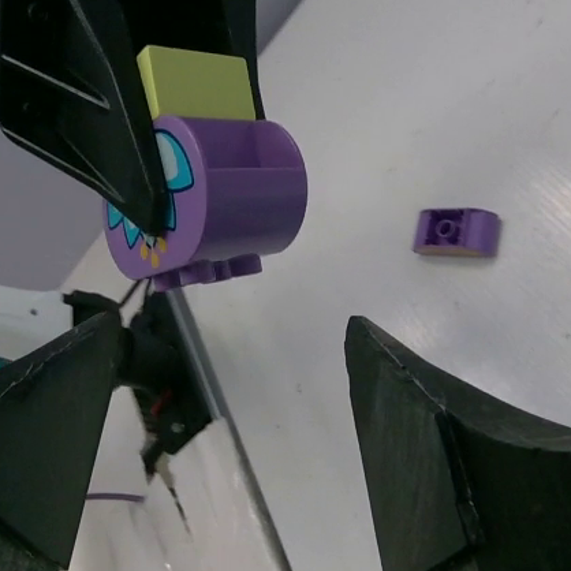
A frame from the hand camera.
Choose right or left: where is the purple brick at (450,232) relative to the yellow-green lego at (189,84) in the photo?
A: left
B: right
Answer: B
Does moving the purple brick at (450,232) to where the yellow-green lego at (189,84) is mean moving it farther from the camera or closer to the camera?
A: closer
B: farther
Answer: A
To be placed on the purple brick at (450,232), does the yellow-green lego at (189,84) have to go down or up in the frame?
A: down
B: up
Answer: A
